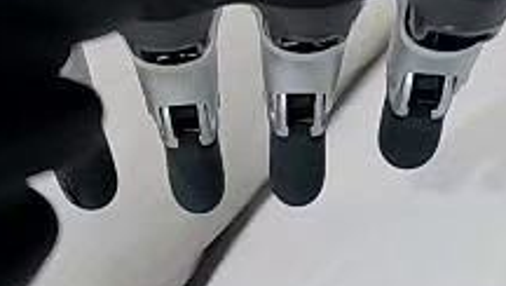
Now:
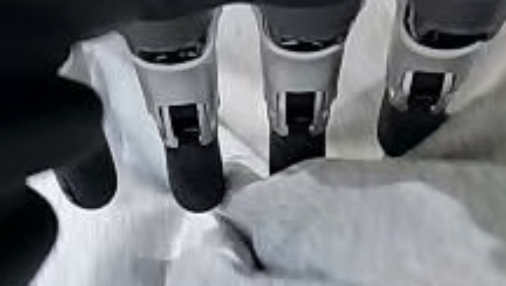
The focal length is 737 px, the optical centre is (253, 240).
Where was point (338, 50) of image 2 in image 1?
on the gripper
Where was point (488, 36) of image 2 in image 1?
on the gripper
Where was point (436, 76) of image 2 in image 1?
on the gripper
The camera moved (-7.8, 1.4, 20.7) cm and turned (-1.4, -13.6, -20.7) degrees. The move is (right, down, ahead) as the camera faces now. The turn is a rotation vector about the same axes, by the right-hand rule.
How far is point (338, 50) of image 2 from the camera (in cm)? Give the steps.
Match in image 1: it moves with the camera, so can't triangulate
Depth: about 11.4 cm
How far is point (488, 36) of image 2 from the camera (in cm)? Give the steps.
Match in image 1: it moves with the camera, so can't triangulate
Depth: about 11.0 cm
